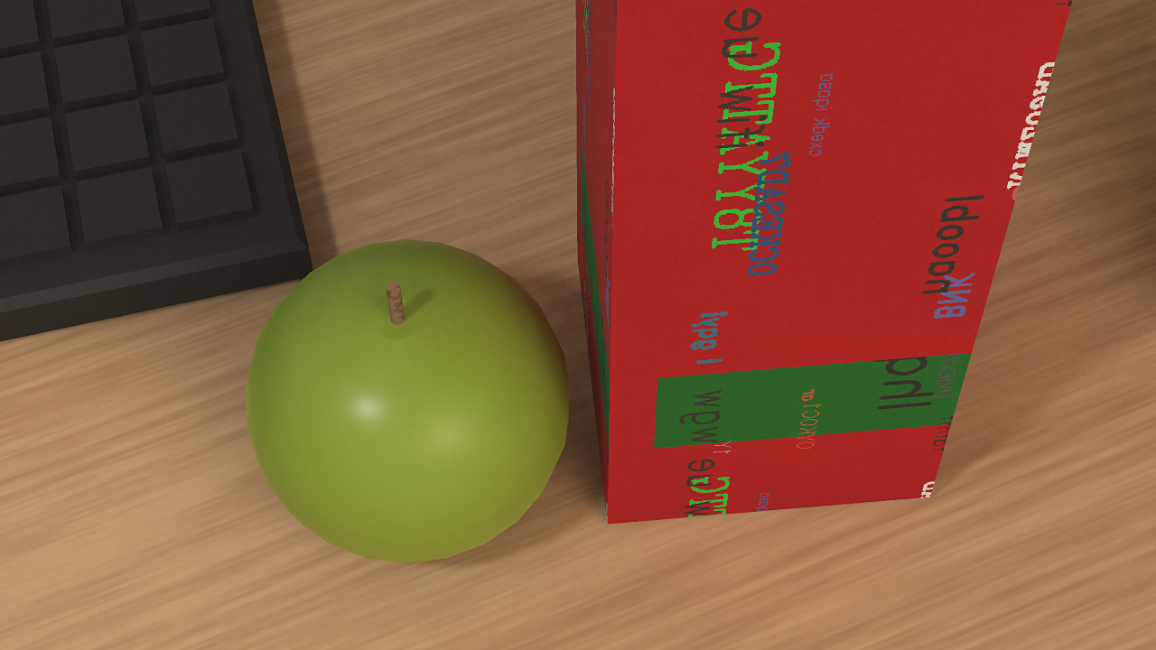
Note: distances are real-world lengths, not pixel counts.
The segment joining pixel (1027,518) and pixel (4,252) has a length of 21.4 cm.
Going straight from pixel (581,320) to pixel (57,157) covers 11.6 cm.
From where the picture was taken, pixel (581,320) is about 44.3 cm away.
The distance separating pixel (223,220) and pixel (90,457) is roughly 5.6 cm.
